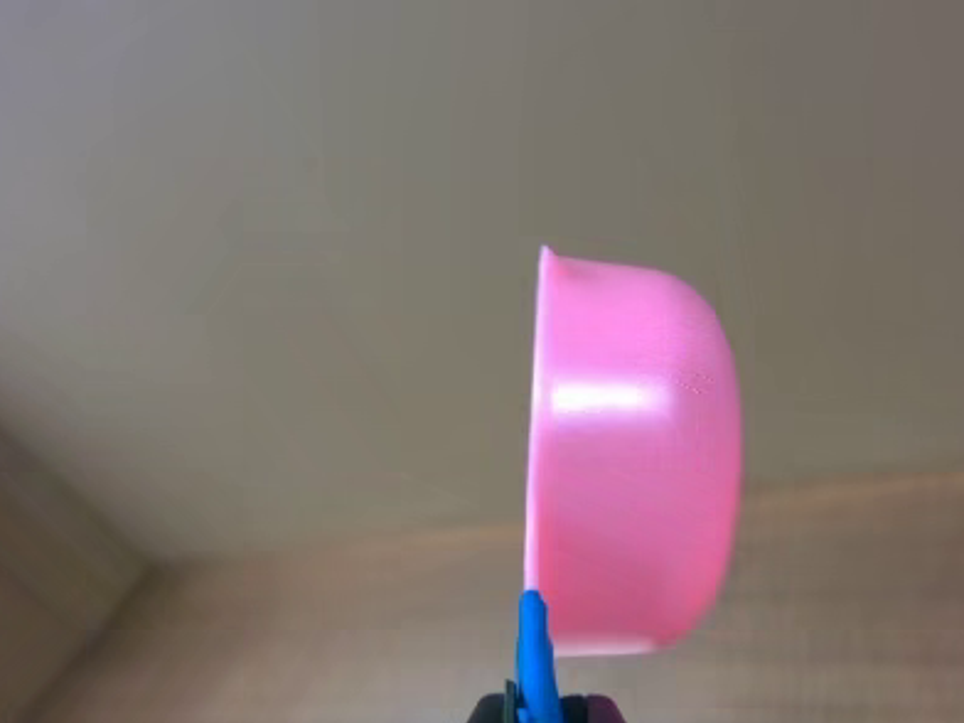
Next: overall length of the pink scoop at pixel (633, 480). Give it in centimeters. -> 6.2 centimeters.
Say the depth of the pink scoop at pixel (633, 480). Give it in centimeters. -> Around 11.6 centimeters.
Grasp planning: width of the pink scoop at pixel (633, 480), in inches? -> About 1.2 inches, judging by the image.
